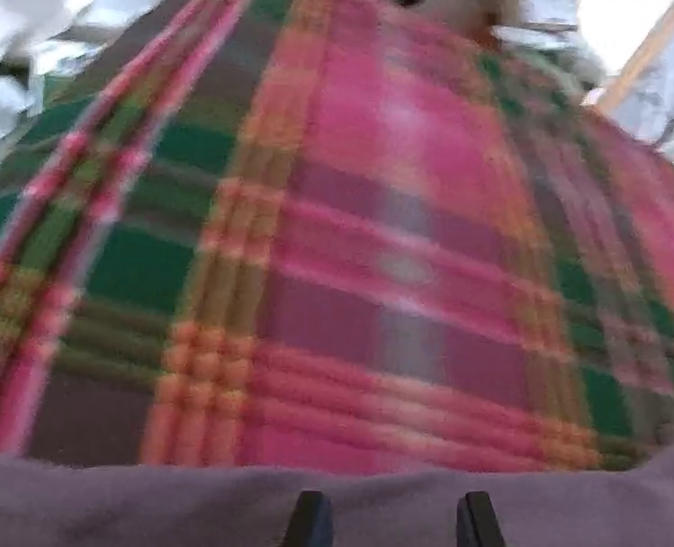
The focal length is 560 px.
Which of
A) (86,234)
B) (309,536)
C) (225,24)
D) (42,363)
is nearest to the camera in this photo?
(309,536)

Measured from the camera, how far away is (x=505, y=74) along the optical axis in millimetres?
483

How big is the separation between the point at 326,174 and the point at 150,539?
0.192 metres

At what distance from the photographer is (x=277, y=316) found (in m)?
0.197

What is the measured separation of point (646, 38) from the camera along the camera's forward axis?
121.3 centimetres

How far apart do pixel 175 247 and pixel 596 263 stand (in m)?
0.244

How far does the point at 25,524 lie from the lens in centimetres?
10.0

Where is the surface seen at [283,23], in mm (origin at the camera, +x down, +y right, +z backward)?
(-180, -41, -370)

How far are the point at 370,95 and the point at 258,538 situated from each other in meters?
0.284

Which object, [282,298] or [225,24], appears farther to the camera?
[225,24]

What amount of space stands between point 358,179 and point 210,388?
14.1 cm

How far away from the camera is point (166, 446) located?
15.1 centimetres

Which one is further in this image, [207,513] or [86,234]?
[86,234]

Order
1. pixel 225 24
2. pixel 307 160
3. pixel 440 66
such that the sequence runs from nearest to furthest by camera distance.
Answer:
pixel 307 160
pixel 225 24
pixel 440 66

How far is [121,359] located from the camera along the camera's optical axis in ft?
0.538

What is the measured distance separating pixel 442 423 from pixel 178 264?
111mm

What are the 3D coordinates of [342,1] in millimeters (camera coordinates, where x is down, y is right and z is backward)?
(-242, -1, -449)

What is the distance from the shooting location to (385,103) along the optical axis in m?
0.339

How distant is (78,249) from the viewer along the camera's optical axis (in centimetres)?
18.4

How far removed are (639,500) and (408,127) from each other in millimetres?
243

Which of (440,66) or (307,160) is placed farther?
(440,66)

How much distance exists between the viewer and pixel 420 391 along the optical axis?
19.8 cm

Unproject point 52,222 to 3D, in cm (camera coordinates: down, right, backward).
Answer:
(-2.2, -10.5, -18.6)
